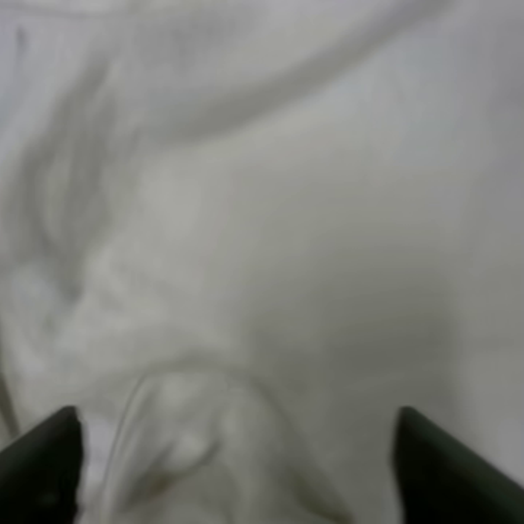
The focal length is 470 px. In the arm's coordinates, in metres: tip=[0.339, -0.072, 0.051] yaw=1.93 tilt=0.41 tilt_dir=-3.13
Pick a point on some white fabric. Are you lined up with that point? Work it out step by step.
White fabric: pixel (350, 197)
Spot straight below the gripper: (212, 352)
Gap right in the picture ≈ 0.046 m
Gap up in the picture ≈ 0.052 m
Picture right, in the arm's axes = (cos(yaw), sin(yaw)) = (cos(1.93), sin(1.93)) = (-0.352, 0.936)
Picture up, in the arm's axes = (-sin(yaw), cos(yaw)) = (-0.936, -0.352)
Move = gap right × picture right + gap up × picture up = 0.046 × (-0.352, 0.936) + 0.052 × (-0.936, -0.352) = (-0.065, 0.025) m
Goal = tip + move = (0.339, -0.072) + (-0.065, 0.025) = (0.274, -0.047) m
Length of the move = √((-0.065)² + 0.025²) = 0.070 m
Lined up (within 0.02 m)? 0.070 ≥ 0.02, so no
